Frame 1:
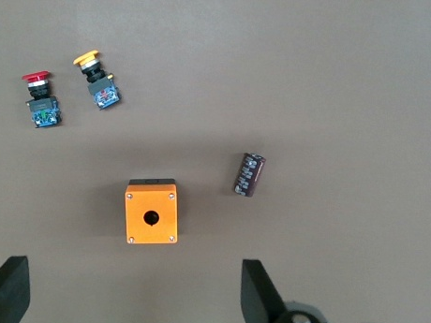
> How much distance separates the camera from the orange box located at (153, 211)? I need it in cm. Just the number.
52.1
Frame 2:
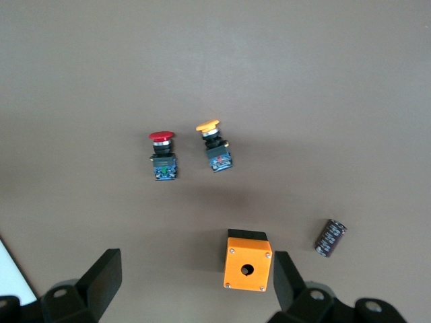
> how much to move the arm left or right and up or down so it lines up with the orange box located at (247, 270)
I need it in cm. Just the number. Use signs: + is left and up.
[-6.4, -15.2]
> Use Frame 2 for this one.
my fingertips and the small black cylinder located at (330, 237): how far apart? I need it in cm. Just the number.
36.4
